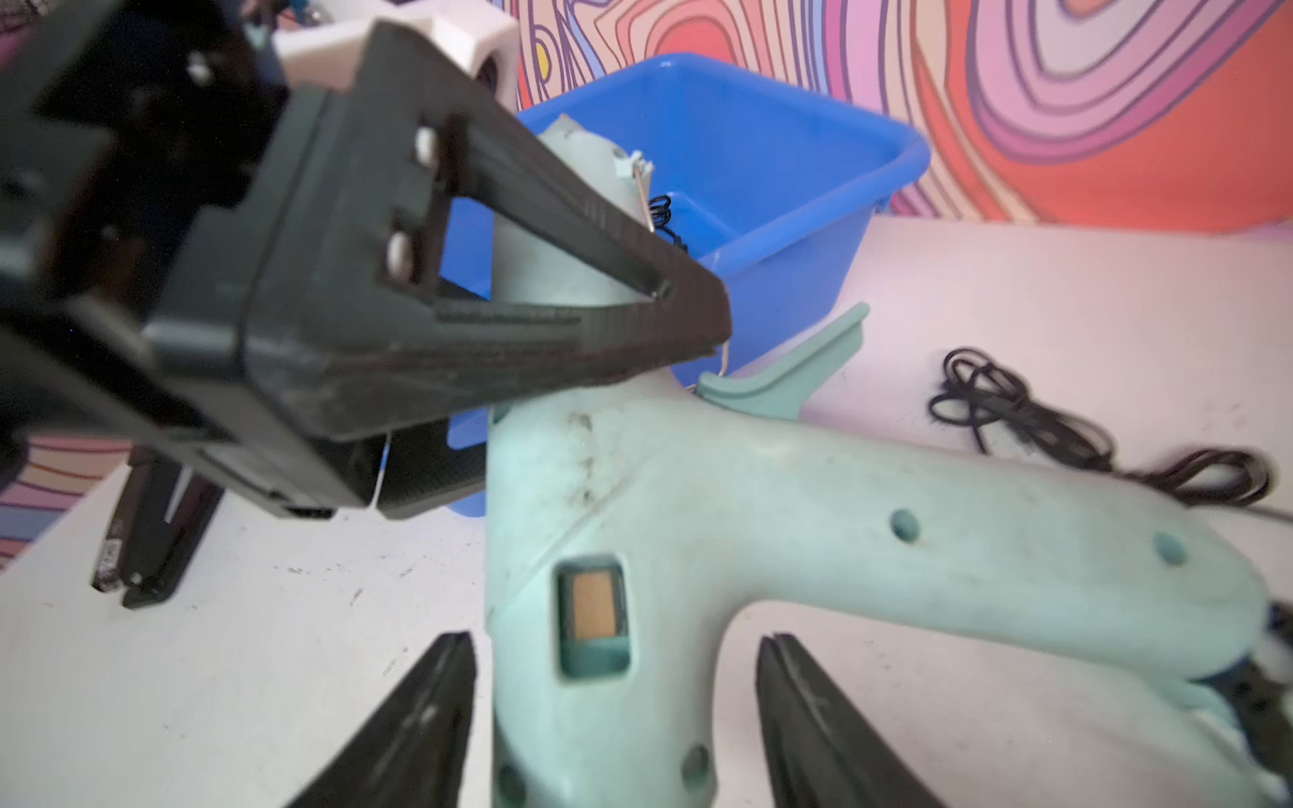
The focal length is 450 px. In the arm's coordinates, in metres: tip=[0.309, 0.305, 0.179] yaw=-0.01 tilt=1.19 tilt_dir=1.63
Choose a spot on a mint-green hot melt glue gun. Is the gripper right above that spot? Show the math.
Mint-green hot melt glue gun: at (699, 490)
Spot straight below the gripper: (627, 661)
Gap right in the image ≈ 0.019 m
Gap up in the image ≈ 0.019 m
Image right, in the arm's axes = (cos(yaw), sin(yaw)) = (cos(-0.01), sin(-0.01)) = (1.000, -0.010)
Image up, in the arm's axes = (-sin(yaw), cos(yaw)) = (0.010, 1.000)
Move = gap right × image right + gap up × image up = 0.019 × (1.000, -0.010) + 0.019 × (0.010, 1.000) = (0.019, 0.019) m
Goal = tip + move = (0.309, 0.305) + (0.019, 0.019) = (0.328, 0.324) m
Length of the move = √(0.019² + 0.019²) = 0.027 m
Lined up (within 0.02 m)? 0.027 ≥ 0.02, so no
